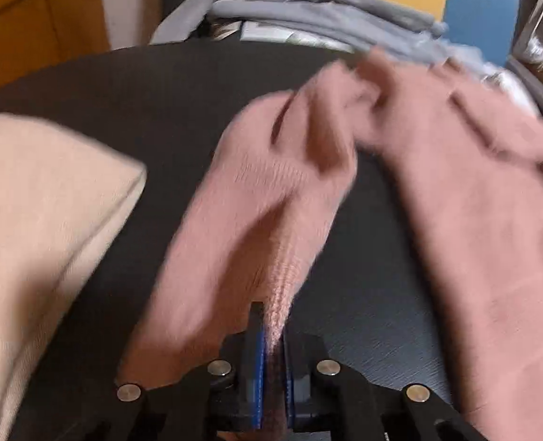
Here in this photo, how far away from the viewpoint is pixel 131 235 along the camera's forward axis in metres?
0.19

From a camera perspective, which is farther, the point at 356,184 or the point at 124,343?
the point at 356,184

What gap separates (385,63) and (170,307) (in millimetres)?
296

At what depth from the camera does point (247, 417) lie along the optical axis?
0.203 ft

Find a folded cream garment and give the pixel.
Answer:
[9, 224]

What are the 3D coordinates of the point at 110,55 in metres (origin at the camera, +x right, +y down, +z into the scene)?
(-0.260, -0.270, 0.368)

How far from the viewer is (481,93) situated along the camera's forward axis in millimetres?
329

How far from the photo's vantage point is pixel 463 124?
273mm

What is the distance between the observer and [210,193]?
175 millimetres

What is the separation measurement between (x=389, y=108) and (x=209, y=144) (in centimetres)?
16.4

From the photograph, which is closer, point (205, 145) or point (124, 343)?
point (124, 343)

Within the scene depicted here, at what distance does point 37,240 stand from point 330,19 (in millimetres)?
751

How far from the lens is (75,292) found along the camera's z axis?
6.02 inches

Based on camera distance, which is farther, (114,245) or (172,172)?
(172,172)

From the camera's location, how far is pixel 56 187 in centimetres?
15.9

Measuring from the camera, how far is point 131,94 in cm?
29.4

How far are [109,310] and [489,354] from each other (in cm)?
24.9

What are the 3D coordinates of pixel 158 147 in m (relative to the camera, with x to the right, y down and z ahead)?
(-0.100, -0.066, 0.241)
